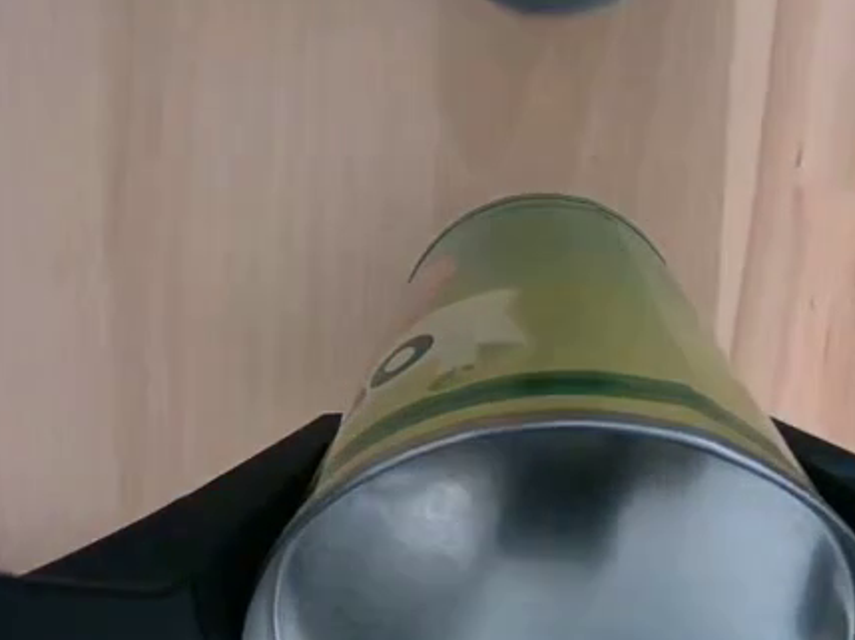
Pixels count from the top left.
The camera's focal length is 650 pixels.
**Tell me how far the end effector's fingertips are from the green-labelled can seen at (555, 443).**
Something like 0.046 metres.

